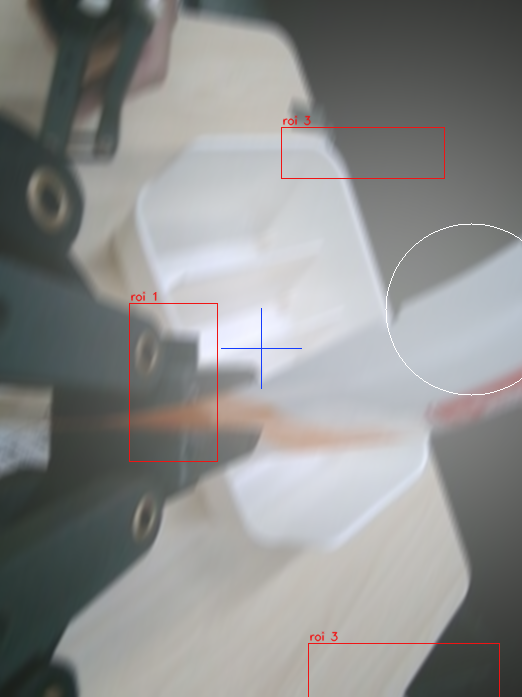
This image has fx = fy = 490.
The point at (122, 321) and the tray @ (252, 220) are 13.1 inches apart.
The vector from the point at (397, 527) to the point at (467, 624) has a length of 37.8 inches.
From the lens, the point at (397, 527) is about 17.8 inches away.
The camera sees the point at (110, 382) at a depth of 2.5 inches.
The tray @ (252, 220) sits 15.1 inches from the camera.
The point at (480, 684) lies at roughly 44.3 inches from the camera.
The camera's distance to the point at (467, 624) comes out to 46.2 inches.
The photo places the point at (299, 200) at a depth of 14.1 inches.
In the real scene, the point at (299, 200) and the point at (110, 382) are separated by 12.5 inches, point to point.
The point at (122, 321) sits 2.6 inches from the camera.
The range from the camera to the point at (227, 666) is 12.4 inches.
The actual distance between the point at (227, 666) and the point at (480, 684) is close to 44.8 inches.
